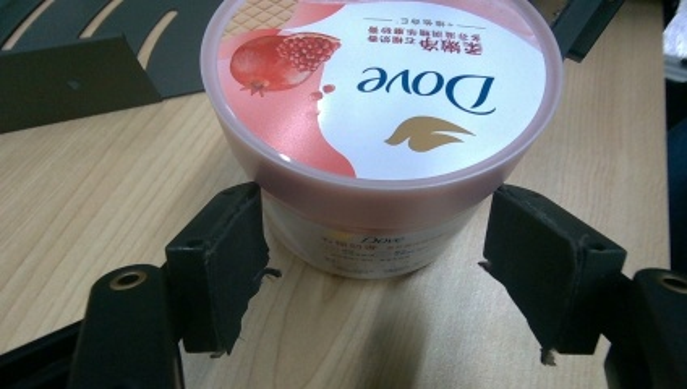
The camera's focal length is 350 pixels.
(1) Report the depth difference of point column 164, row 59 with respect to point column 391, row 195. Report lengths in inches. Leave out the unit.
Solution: 5.3
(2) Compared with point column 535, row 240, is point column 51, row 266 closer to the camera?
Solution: No
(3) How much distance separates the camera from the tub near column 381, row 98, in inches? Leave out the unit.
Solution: 2.9
